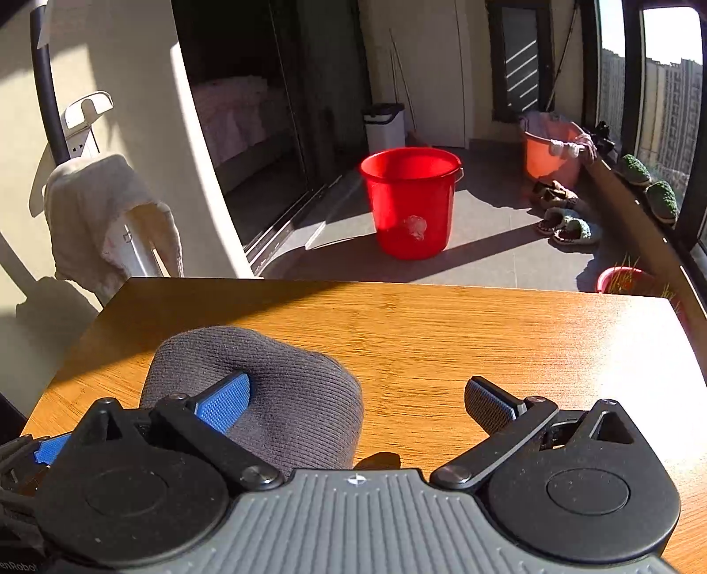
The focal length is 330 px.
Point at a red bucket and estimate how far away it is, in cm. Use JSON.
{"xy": [413, 203], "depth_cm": 101.2}
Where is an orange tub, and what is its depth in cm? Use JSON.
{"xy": [550, 150], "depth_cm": 130.5}
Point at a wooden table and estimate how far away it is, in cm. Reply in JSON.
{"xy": [442, 336], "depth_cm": 22.3}
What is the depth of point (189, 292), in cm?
30.4
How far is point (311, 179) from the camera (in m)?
1.753
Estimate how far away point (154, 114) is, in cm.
56.9
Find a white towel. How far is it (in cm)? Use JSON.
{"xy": [102, 217], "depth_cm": 29.6}
